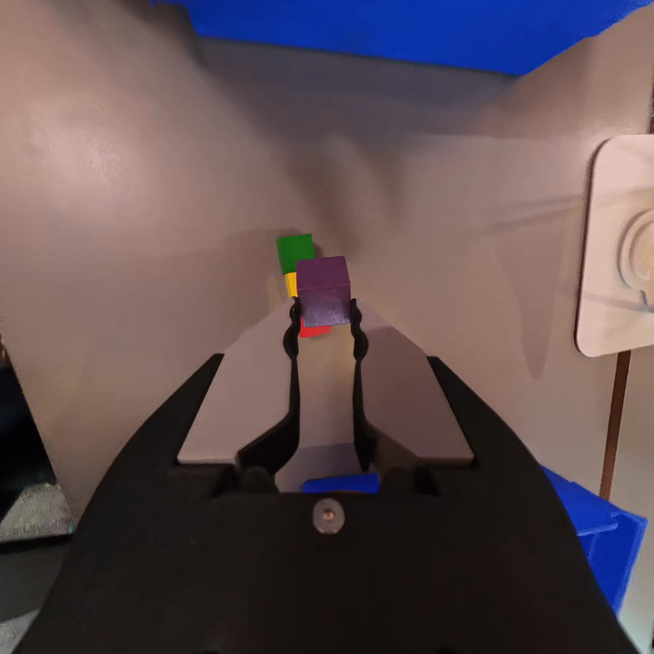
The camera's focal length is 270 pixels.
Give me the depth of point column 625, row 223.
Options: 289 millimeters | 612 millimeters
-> 289 millimeters
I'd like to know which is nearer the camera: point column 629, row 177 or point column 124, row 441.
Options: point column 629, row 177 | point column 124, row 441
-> point column 124, row 441
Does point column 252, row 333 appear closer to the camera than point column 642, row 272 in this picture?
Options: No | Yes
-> Yes
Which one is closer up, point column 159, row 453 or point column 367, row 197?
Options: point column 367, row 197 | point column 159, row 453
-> point column 159, row 453
